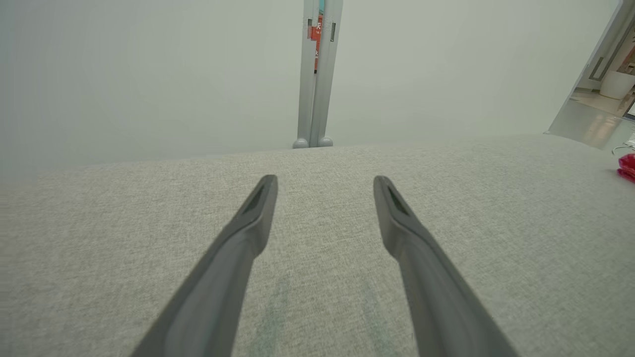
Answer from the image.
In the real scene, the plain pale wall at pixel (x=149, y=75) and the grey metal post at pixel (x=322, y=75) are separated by 34 cm, point to point.
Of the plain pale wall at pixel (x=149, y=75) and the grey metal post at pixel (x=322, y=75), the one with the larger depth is the grey metal post.
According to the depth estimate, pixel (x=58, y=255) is 14 cm from the camera.
